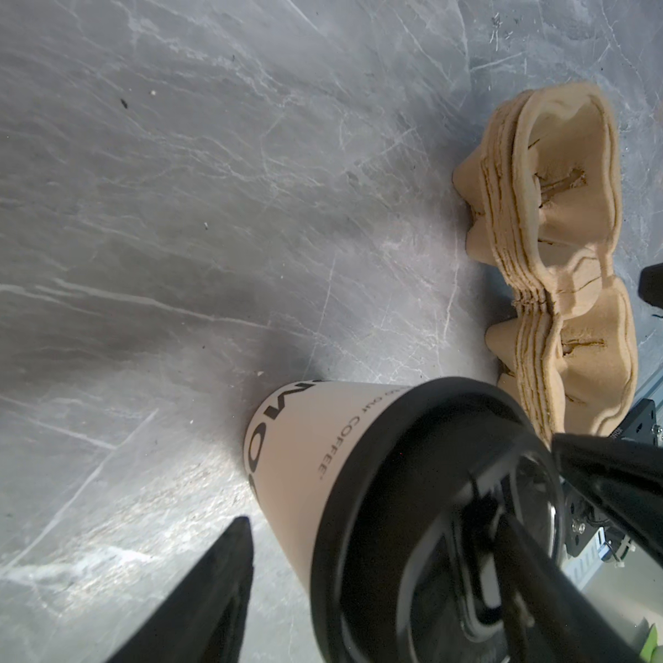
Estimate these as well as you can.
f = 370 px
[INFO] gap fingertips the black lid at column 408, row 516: 0.015 m.
